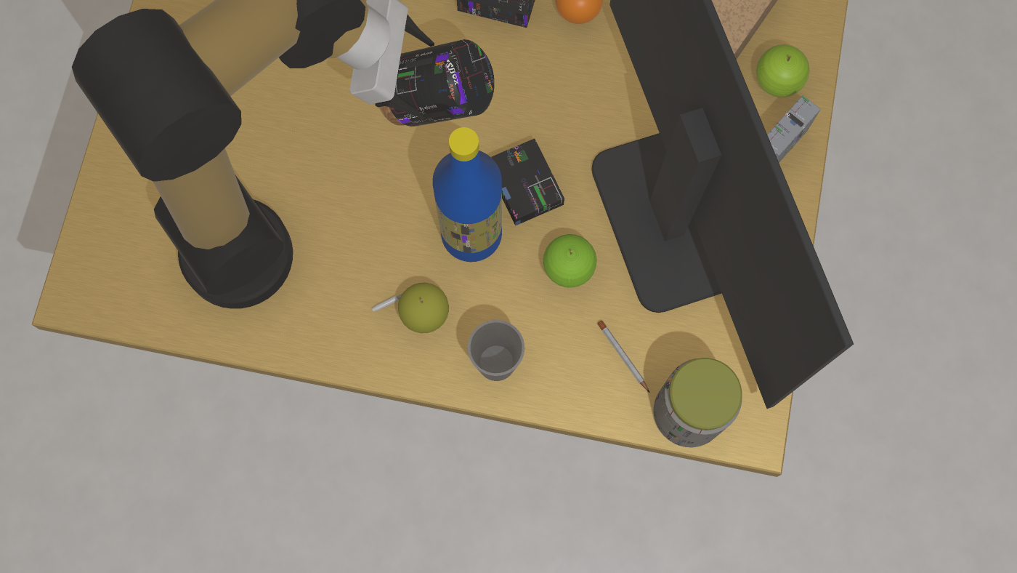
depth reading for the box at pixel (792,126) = 1.47 metres
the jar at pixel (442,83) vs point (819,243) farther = Point (819,243)
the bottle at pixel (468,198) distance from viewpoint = 1.30 metres
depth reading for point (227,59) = 1.10 metres
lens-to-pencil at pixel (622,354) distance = 1.46 metres
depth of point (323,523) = 2.12 metres
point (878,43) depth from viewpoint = 2.36 metres
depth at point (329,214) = 1.51 metres
